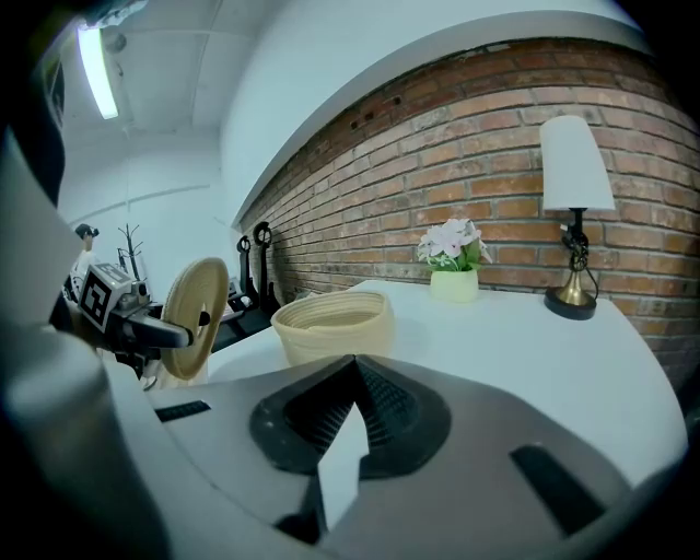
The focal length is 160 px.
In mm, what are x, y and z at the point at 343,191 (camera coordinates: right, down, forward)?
(-38, -363, 661)

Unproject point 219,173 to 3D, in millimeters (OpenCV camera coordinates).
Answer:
(-1972, -1525, 1801)

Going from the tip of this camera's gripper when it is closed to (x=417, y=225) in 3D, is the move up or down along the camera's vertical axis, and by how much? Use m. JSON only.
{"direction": "up", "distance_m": 0.216}

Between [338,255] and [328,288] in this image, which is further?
[328,288]

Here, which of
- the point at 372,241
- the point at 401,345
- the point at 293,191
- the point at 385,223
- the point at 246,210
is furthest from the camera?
the point at 246,210

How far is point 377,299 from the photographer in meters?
0.309

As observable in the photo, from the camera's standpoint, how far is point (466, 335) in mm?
262

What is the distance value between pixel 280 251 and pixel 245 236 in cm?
72.6

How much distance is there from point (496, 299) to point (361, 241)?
51.2cm

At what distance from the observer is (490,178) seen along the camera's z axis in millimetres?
313

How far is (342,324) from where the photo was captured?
343 mm

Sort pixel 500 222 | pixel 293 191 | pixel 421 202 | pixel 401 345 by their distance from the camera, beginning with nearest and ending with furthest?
pixel 401 345 → pixel 500 222 → pixel 421 202 → pixel 293 191

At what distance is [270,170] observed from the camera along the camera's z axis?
854 millimetres

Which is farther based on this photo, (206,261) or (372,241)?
(372,241)

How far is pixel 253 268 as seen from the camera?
1731mm

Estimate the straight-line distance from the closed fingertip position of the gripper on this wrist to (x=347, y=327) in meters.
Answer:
0.097

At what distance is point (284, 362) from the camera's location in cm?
28.5

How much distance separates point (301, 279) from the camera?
1167 mm

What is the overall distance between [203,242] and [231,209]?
66.7 centimetres

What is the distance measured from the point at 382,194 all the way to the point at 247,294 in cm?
167.1

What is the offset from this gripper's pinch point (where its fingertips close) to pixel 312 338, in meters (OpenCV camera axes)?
(-0.047, 0.030, 0.102)

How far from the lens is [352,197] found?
0.639 metres

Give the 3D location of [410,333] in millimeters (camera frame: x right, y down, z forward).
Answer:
(116, 114, 312)

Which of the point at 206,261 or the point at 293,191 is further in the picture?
the point at 293,191

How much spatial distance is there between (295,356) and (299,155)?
1.003m

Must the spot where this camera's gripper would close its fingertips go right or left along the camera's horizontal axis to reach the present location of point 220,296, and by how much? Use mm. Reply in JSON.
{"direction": "left", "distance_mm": 220}

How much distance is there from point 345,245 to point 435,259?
0.466 metres
